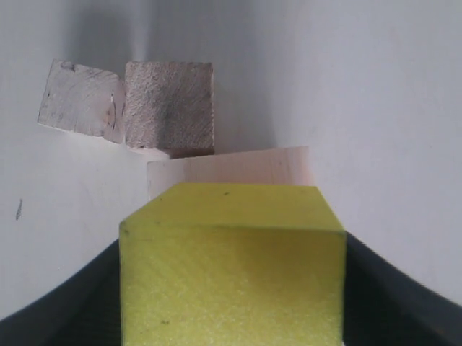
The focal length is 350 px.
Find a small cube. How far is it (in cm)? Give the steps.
Location: (169, 107)
Edges: (169, 62), (169, 151)
Apparent size = 151 − 62 = 89 px
Real size ≈ 5.2 cm
Depth = focal length × real size ÷ apparent size = 350 × 5.2 ÷ 89 = 20.4 cm
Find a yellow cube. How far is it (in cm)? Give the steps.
Location: (236, 264)
Edges: (121, 264), (344, 264)
Apparent size = 344 − 121 = 223 px
Real size ≈ 5.4 cm
Depth = focal length × real size ÷ apparent size = 350 × 5.4 ÷ 223 = 8.5 cm
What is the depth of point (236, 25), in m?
0.26
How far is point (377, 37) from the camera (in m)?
0.26
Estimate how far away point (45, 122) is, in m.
0.21
